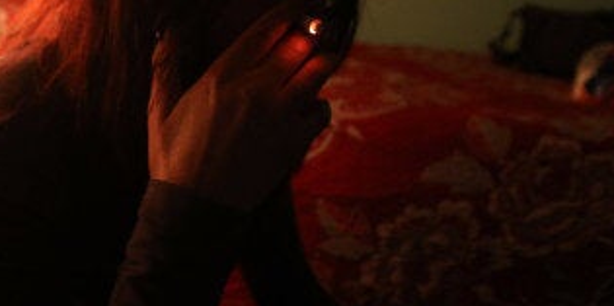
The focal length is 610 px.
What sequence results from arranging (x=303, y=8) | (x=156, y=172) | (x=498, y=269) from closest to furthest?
1. (x=156, y=172)
2. (x=303, y=8)
3. (x=498, y=269)

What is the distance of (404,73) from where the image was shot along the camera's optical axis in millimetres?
1804

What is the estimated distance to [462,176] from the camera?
52.2 inches

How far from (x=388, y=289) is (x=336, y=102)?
44 centimetres

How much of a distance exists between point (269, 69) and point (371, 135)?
900 millimetres

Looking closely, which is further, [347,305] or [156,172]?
[347,305]

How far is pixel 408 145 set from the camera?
1355 millimetres

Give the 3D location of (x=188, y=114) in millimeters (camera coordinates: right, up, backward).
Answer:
(-93, 31, -468)

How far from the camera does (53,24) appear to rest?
0.58 meters

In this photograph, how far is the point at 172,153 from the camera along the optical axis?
1.50 ft

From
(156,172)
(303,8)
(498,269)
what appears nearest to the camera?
(156,172)

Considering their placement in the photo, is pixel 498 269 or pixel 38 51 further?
pixel 498 269

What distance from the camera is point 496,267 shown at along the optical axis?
1.32 meters

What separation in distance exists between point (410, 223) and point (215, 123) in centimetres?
94

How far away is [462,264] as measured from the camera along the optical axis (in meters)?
1.34

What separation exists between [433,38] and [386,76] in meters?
1.00

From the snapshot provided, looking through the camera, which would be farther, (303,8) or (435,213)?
(435,213)

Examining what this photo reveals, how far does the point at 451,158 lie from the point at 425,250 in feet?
0.65

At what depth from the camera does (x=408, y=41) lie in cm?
266

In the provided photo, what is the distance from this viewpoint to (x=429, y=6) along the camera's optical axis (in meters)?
2.59

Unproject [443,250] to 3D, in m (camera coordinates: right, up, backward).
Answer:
(0.27, -0.20, -1.34)

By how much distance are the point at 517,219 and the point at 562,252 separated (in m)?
0.10

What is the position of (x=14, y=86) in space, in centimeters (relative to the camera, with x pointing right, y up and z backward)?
(-26, 6, -51)
